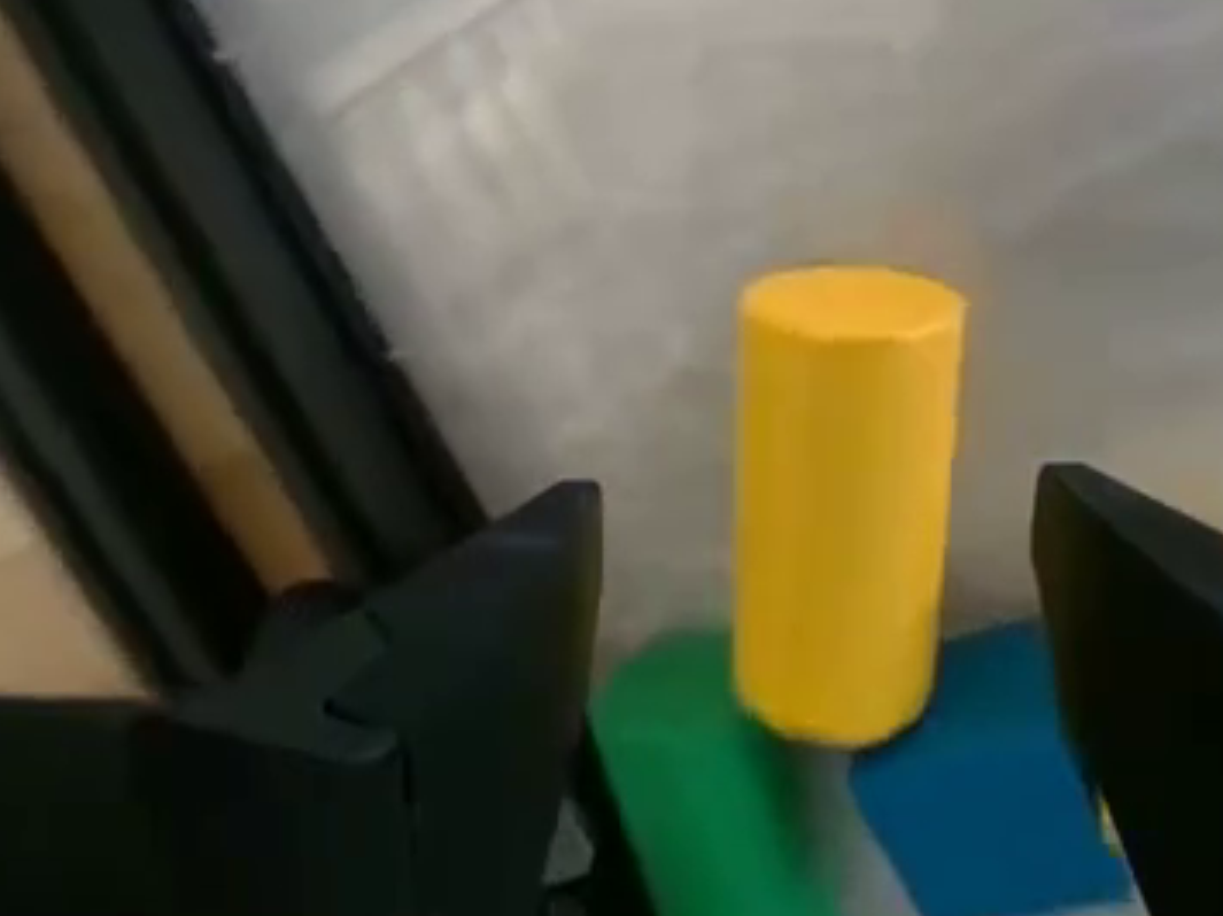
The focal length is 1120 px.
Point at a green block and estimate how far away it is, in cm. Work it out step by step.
Location: (707, 783)
Opposite edges: (624, 830), (817, 765)
Apparent size = √((817 - 624)² + (830 - 765)²) = 204 px
True size ≈ 3.1 cm
Distance from the camera = focal length × true size / apparent size = 1120 × 3.1 / 204 = 17.0 cm
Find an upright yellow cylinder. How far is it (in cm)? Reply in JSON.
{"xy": [849, 497], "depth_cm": 14.2}
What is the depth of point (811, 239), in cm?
16.1
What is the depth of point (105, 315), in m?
0.186
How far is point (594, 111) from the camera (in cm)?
16.4
